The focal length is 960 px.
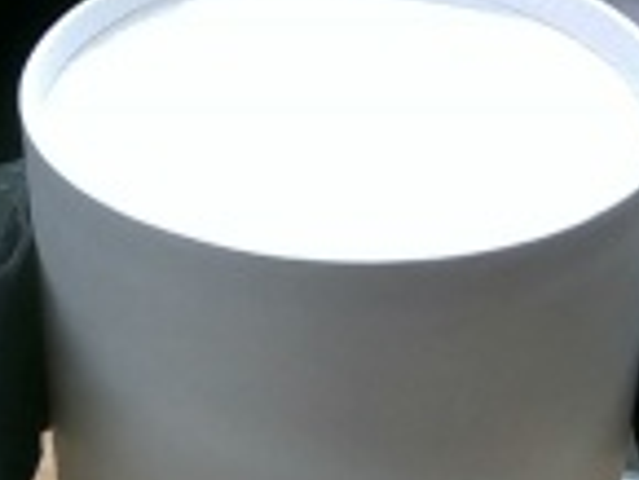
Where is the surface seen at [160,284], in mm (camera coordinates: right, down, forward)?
(-12, 3, 69)

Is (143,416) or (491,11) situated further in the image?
(491,11)

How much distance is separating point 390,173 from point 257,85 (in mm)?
17

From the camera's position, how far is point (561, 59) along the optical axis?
0.089 metres

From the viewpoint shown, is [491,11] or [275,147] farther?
[491,11]

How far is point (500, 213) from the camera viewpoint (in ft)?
0.228

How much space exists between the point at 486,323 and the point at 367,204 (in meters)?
0.012

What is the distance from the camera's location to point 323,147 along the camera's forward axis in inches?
3.02

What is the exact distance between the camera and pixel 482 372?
0.232ft

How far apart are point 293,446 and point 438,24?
0.045 m

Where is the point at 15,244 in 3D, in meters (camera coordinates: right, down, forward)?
(-0.027, 0.000, 0.083)

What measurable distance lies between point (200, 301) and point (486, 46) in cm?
4.1

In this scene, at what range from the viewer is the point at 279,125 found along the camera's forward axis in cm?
7.9

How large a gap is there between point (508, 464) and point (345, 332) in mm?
19

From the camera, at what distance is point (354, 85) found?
0.085 m

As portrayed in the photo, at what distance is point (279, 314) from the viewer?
2.63 inches

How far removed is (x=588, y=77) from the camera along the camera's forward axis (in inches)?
3.42

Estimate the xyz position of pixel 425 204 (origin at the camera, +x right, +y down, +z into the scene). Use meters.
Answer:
(0.008, -0.003, 0.071)

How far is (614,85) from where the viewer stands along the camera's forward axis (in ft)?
0.280
